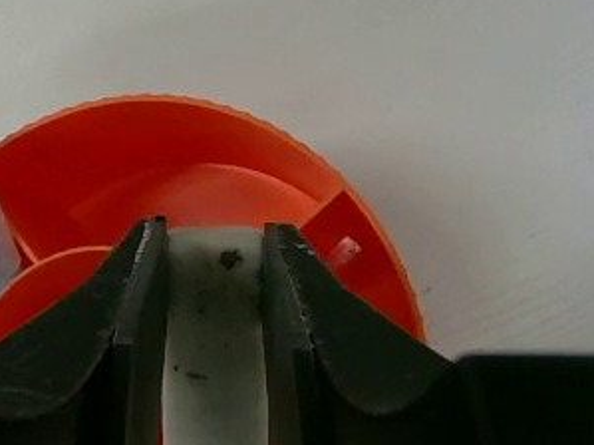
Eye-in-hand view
Q1. Camera distance of the round orange cup near x=161, y=124?
A1. 240 millimetres

Q2. Report the point-to-point distance between the point at x=46, y=187 and the round orange cup near x=161, y=124.
A2. 43 millimetres

Q3. What's the distance between the point at x=372, y=177 and the point at x=340, y=167?
A3. 12 millimetres

Q4. What distance is the point at x=519, y=20 from the camera at?
A4. 295 millimetres

Q5. Okay, the point at x=138, y=118 versus the point at x=372, y=177: which one's closer to the camera?
A5. the point at x=138, y=118

